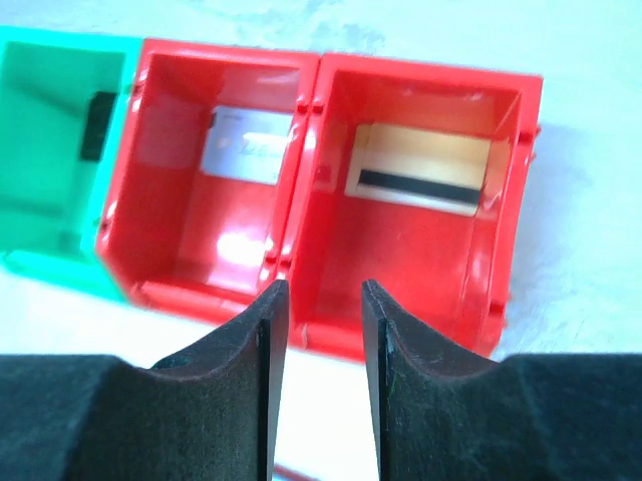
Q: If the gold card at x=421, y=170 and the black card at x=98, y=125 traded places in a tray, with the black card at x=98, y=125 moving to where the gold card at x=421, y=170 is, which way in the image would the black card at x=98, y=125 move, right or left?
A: right
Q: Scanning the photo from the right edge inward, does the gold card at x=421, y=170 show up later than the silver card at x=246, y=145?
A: no
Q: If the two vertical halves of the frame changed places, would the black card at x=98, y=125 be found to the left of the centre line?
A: no
